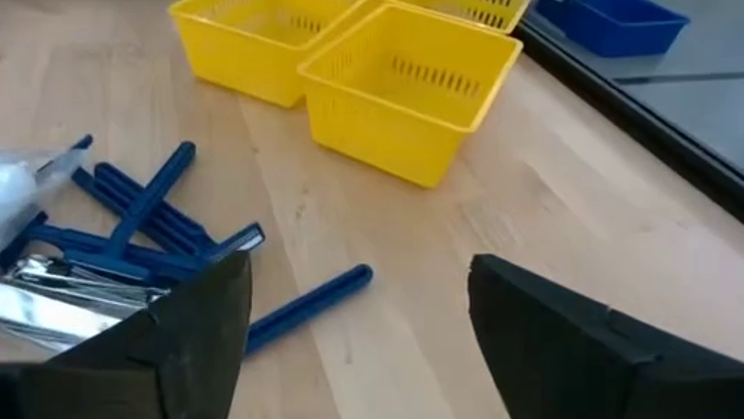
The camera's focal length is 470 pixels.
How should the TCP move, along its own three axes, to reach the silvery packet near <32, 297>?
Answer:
13.7 cm to the left, 6.3 cm down, 8.1 cm forward.
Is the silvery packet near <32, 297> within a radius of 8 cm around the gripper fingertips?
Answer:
Nope.
